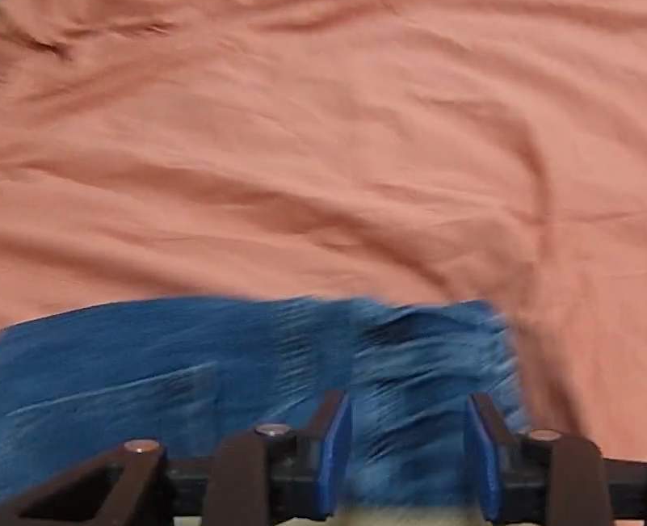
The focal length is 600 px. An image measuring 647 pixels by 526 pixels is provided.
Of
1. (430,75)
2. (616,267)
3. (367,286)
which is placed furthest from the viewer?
(430,75)

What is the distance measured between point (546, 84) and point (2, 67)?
1.029 metres

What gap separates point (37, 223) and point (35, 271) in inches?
2.30

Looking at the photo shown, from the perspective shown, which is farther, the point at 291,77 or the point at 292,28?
the point at 292,28

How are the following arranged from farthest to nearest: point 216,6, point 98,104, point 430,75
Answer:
point 216,6, point 98,104, point 430,75

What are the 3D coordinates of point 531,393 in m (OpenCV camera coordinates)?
(0.095, 0.061, 0.262)

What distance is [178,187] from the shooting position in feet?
1.600

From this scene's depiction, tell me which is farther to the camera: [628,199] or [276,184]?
[276,184]

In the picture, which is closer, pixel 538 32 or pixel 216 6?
pixel 538 32

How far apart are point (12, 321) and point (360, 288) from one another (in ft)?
0.894

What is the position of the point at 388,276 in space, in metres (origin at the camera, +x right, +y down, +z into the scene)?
(0.038, 0.008, 0.352)

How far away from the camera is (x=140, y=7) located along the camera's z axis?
0.880 meters

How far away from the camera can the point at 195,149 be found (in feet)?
1.752

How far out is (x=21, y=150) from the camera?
0.658 metres

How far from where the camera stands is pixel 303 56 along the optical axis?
2.043 feet

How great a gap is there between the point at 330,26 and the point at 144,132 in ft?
0.828

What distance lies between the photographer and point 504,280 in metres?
0.315

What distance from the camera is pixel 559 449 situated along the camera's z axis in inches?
3.42

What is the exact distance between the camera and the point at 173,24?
84.5cm

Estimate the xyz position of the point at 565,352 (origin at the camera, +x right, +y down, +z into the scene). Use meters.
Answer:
(0.112, 0.043, 0.264)

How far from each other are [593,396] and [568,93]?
11.23 inches

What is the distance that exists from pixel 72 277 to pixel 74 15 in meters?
0.729

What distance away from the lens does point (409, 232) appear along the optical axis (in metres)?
0.359
